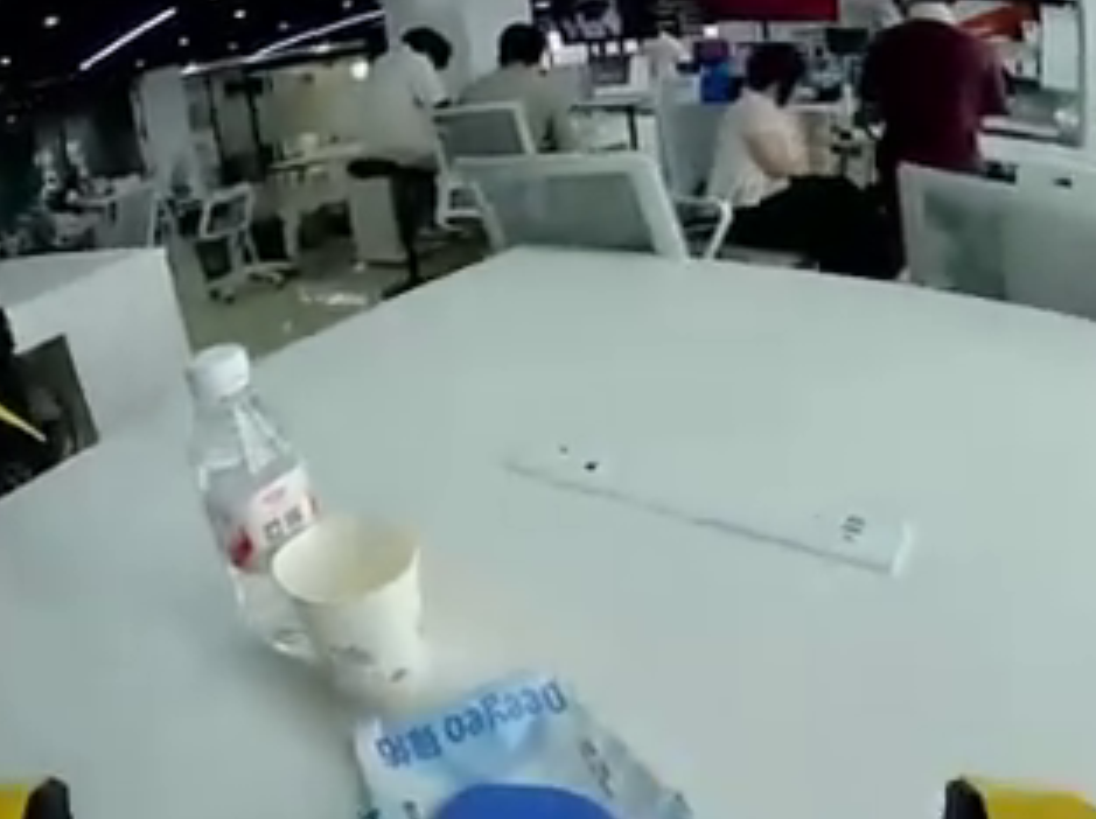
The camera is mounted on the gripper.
Loading items starting from the right side of the image, is the bottle located at 253,474 loaded after or before the white power strip? Answer in JSON.
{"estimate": "after"}
To move the white power strip closer to the middle of the picture, which way would it have to go, left or right? Answer in JSON.
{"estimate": "left"}
Which way, left or right, should the robot turn its wrist to bring the bottle located at 253,474 to the middle of the picture? Answer in JSON.
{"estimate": "left"}
Suppose the photo fades out column by column, beginning on the left. Is the white paper cup gone before the middle of the picture? Answer in JSON.
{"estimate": "yes"}
